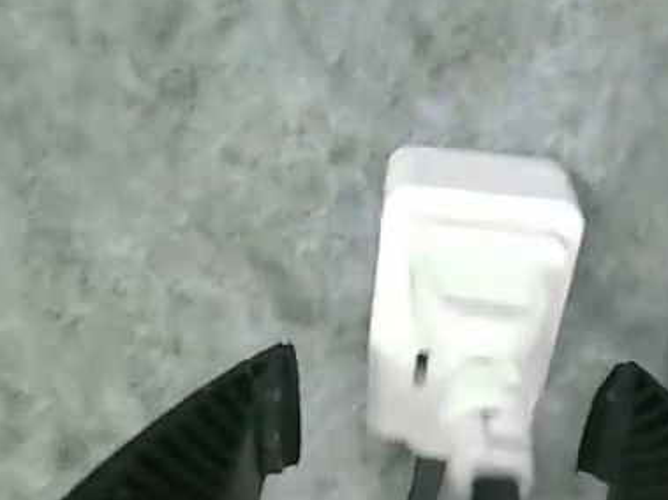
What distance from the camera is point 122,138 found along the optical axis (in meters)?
0.14

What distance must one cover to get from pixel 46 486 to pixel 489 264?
114 mm

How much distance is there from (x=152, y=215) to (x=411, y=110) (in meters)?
0.05

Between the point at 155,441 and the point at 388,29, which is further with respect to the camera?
the point at 388,29

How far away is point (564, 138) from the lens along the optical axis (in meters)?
0.13

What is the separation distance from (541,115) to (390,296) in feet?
0.13

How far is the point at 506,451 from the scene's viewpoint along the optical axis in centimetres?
10.2

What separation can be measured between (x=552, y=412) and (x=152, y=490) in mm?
86

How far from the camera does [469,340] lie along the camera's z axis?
0.12 meters

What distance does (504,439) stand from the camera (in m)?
0.10

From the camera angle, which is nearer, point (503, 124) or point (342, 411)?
point (503, 124)

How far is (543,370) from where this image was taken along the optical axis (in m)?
0.12

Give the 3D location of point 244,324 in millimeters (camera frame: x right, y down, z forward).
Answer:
(-17, 14, 152)

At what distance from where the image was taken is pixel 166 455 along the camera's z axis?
0.334 ft

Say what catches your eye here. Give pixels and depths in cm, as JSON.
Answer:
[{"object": "seated plug", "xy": [467, 352], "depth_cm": 11.8}]

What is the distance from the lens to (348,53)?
12.6 cm

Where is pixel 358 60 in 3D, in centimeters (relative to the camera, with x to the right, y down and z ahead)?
(0.4, -3.0, 12.6)

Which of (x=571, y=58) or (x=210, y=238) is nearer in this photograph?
(x=571, y=58)
